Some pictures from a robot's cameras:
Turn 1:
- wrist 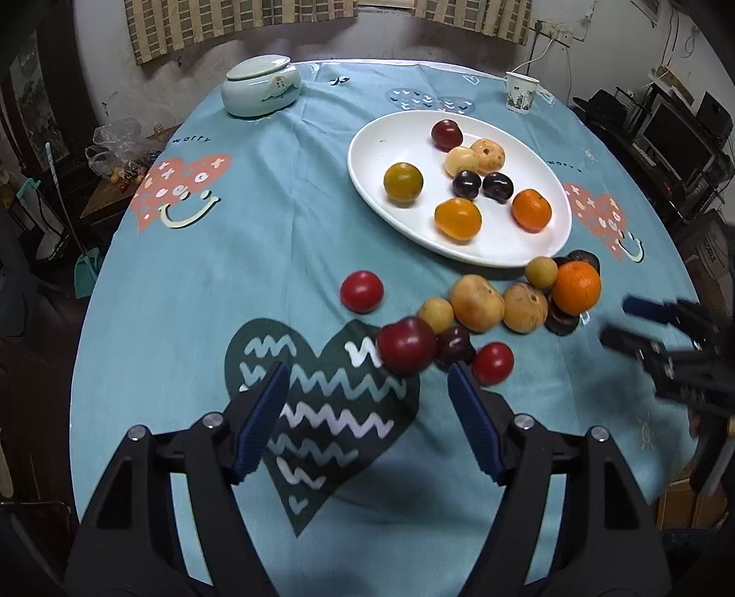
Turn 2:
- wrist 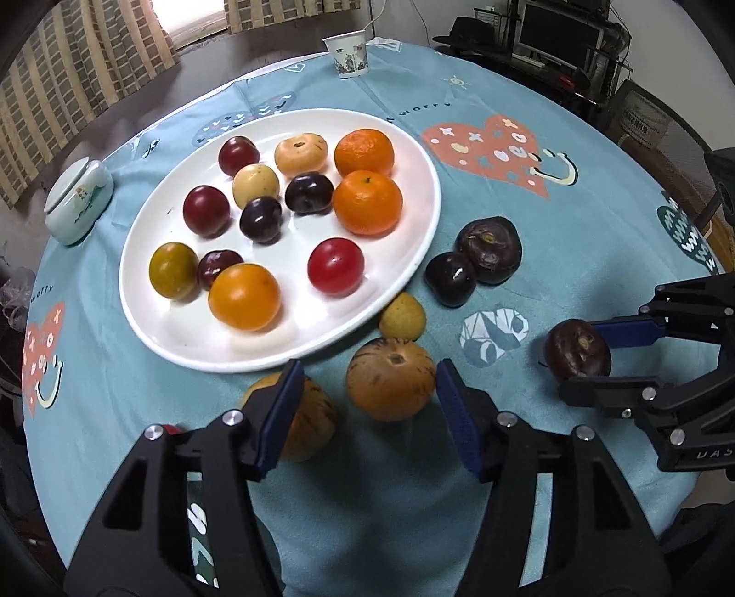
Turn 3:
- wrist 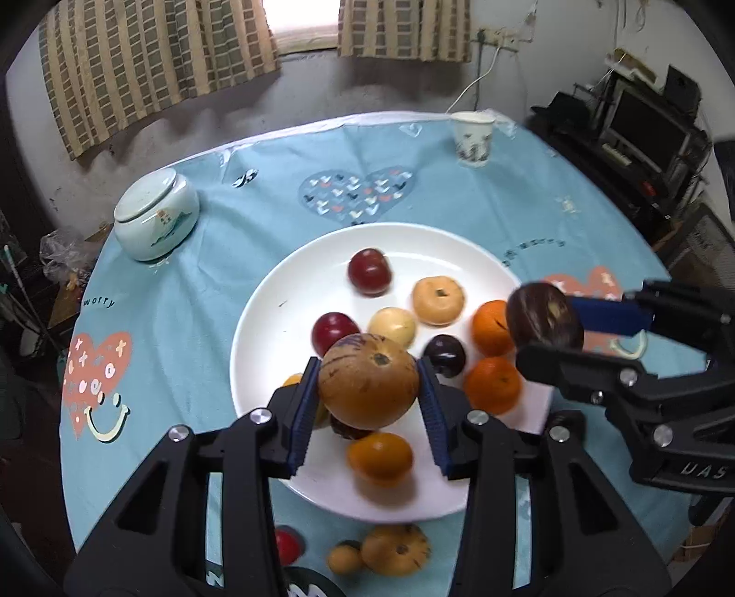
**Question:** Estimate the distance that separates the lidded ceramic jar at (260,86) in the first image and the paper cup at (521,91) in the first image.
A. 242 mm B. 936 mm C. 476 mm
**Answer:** C

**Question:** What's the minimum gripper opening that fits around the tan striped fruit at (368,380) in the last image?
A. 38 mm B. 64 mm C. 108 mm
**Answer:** A

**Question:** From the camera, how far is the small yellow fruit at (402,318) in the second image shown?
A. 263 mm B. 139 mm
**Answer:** B

